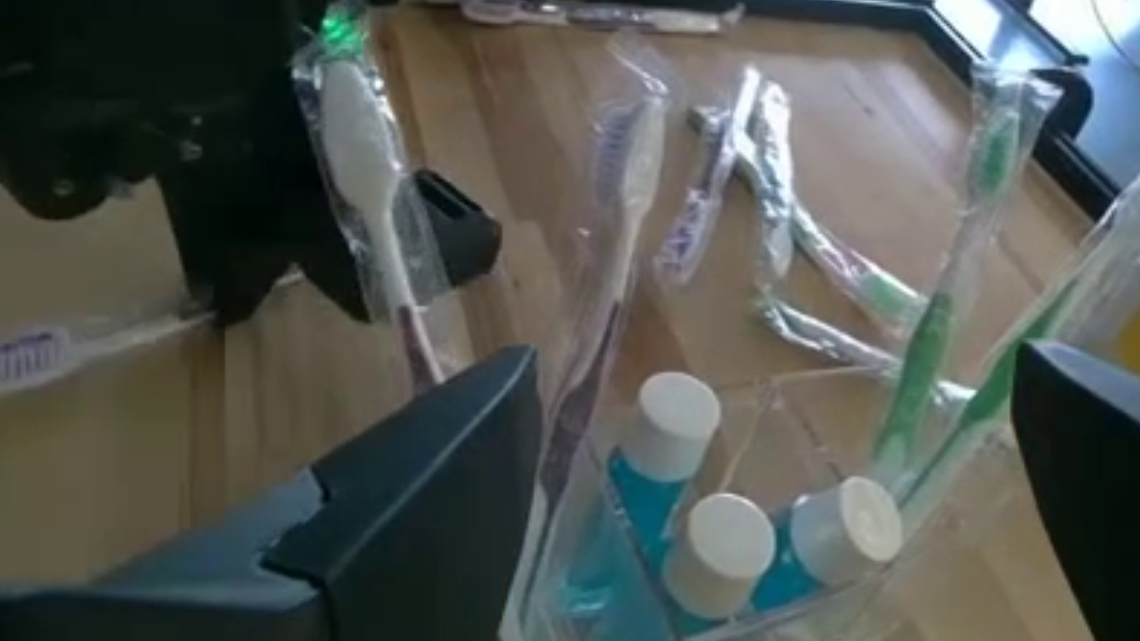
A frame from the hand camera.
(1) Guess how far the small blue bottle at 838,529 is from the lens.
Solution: 23.8 cm
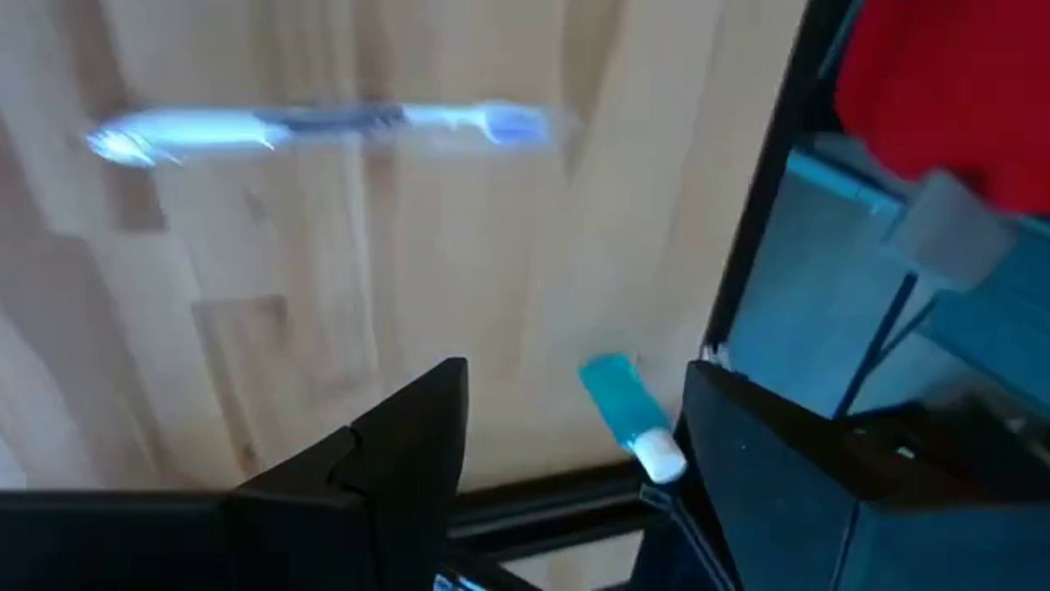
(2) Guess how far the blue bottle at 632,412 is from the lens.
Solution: 31.8 cm
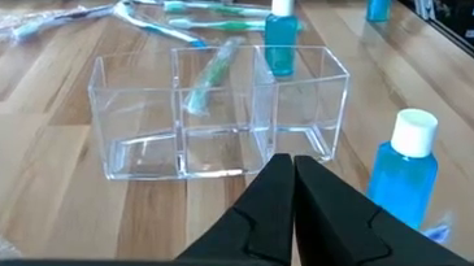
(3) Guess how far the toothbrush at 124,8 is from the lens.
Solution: 69.1 cm
